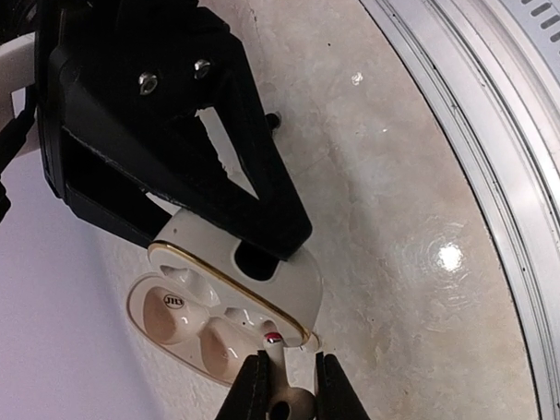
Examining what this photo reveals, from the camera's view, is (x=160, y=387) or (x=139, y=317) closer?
(x=139, y=317)

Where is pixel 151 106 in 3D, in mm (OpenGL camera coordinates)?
(-37, 30, -86)

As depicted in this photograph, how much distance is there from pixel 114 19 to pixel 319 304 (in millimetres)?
104

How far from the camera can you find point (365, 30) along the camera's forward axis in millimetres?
227

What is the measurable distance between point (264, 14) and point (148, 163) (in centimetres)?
28.7

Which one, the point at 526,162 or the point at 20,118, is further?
the point at 526,162

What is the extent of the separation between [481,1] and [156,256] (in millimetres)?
246

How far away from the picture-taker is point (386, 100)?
0.741 ft

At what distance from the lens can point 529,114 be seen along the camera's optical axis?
0.159 m

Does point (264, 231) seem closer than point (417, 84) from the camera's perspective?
Yes

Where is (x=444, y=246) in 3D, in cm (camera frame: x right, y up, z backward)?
(11.6, -2.6, -20.9)

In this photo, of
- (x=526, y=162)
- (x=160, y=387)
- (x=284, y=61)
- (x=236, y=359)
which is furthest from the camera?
(x=160, y=387)

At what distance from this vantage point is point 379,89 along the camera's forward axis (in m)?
0.228

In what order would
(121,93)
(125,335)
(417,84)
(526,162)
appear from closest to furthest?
(121,93) → (526,162) → (417,84) → (125,335)

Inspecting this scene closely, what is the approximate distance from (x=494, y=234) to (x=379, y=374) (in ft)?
0.504

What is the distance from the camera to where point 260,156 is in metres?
0.101

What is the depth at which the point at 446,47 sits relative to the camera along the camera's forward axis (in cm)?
18.8

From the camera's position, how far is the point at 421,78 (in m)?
0.205

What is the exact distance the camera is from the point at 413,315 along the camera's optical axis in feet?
0.750

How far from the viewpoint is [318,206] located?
0.277 meters

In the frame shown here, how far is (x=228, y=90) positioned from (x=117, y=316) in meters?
0.731

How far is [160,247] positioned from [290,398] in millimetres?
55

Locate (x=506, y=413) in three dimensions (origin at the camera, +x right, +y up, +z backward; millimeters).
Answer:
(175, -160, -176)
